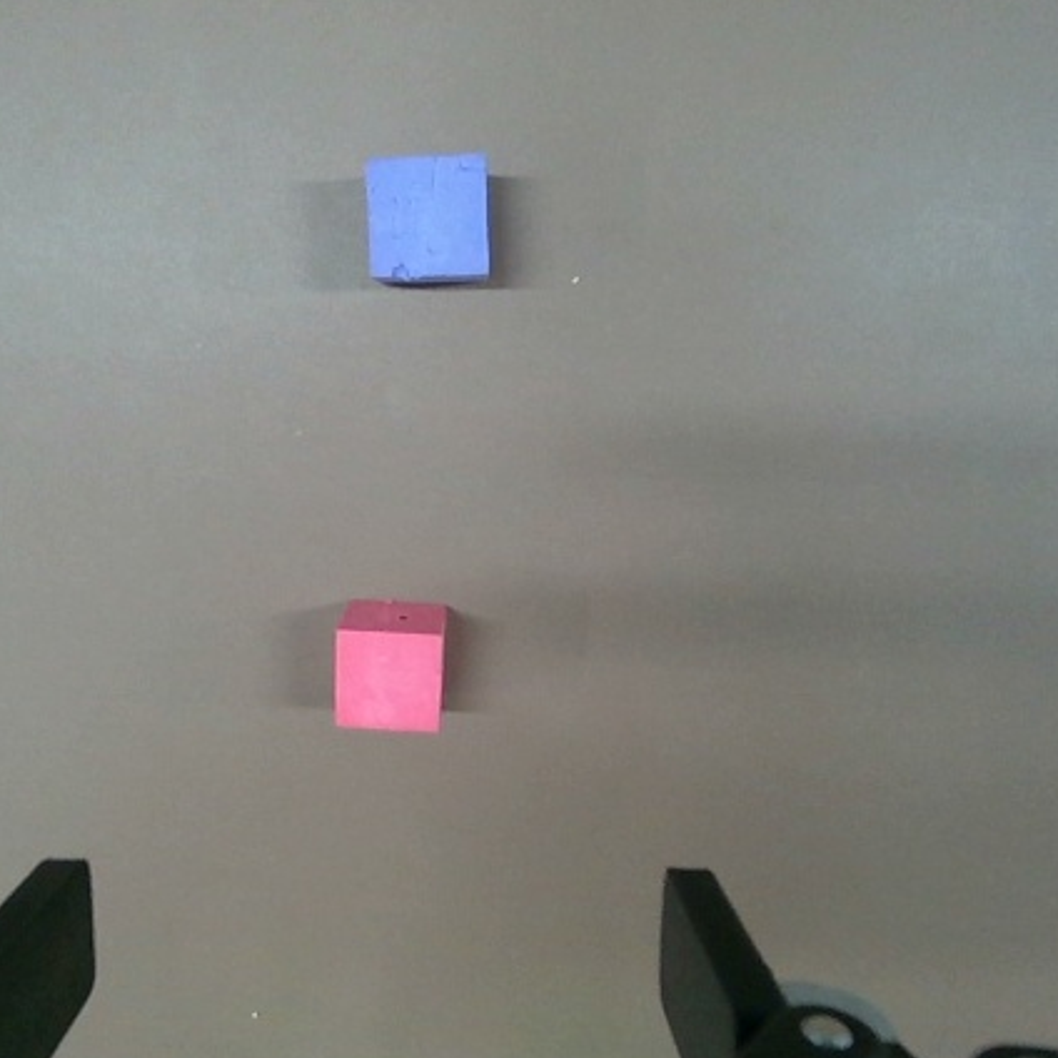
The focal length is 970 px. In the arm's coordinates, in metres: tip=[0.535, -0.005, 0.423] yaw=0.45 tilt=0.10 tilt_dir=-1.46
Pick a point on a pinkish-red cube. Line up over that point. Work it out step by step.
Pinkish-red cube: pixel (390, 640)
Spot straight below the gripper: (447, 527)
Gap right in the picture ≈ -0.031 m
Gap up in the picture ≈ -0.055 m
Picture right, in the arm's axes = (cos(yaw), sin(yaw)) = (cos(0.45), sin(0.45)) = (0.900, 0.435)
Picture up, in the arm's axes = (-sin(yaw), cos(yaw)) = (-0.435, 0.900)
Move = gap right × picture right + gap up × picture up = -0.031 × (0.900, 0.435) + (-0.055) × (-0.435, 0.900) = (-0.004, -0.063) m
Target = tip + move = (0.535, -0.005) + (-0.004, -0.063) = (0.531, -0.068) m
Length of the move = √((-0.004)² + (-0.063)²) = 0.063 m
Lined up before the move (within 0.02 m)? 0.063 ≥ 0.02, so no
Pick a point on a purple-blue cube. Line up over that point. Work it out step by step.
Purple-blue cube: pixel (422, 198)
Spot straight below the gripper: (447, 527)
Gap right in the picture ≈ -0.007 m
Gap up in the picture ≈ 0.180 m
Picture right, in the arm's axes = (cos(yaw), sin(yaw)) = (cos(0.45), sin(0.45)) = (0.900, 0.435)
Picture up, in the arm's axes = (-sin(yaw), cos(yaw)) = (-0.435, 0.900)
Move = gap right × picture right + gap up × picture up = -0.007 × (0.900, 0.435) + 0.180 × (-0.435, 0.900) = (-0.085, 0.159) m
Target = tip + move = (0.535, -0.005) + (-0.085, 0.159) = (0.450, 0.154) m
Length of the move = √((-0.085)² + 0.159²) = 0.180 m
Lined up before the move (within 0.02 m)? 0.180 ≥ 0.02, so no
